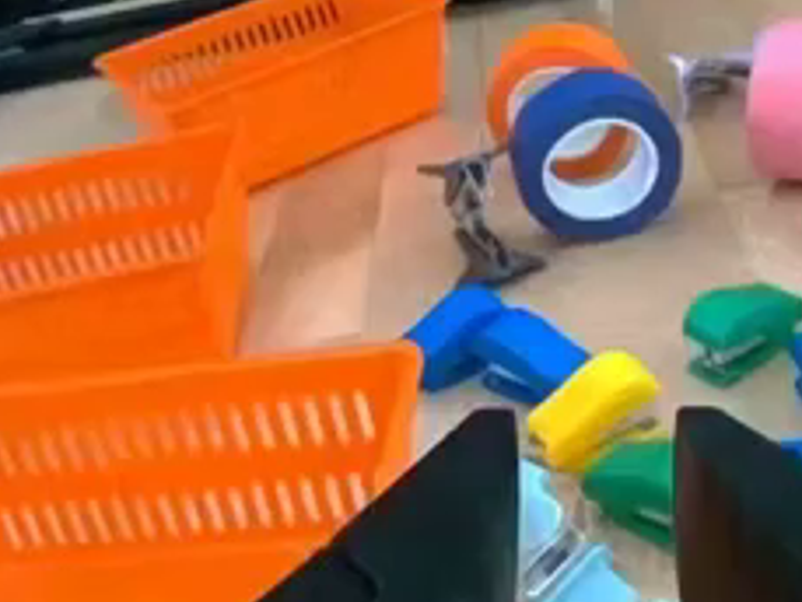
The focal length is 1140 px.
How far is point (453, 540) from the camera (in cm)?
7.5
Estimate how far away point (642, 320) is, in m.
0.394
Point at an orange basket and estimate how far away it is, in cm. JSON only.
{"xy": [313, 61], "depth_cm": 53.3}
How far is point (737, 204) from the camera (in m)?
0.449
